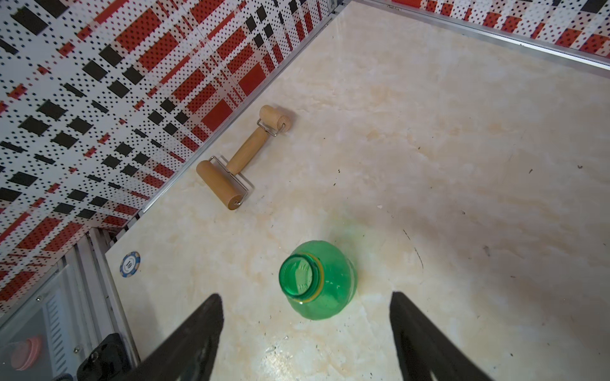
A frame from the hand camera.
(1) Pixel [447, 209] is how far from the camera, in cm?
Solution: 27.5 centimeters or so.
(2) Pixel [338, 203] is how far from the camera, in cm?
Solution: 31.7 centimeters or so.
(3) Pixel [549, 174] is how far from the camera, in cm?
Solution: 25.9 centimeters or so.
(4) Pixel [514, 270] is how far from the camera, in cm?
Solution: 23.6 centimeters or so.
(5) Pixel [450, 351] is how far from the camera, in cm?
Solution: 6.4 centimeters or so.
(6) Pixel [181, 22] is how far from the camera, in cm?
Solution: 35.8 centimeters or so.
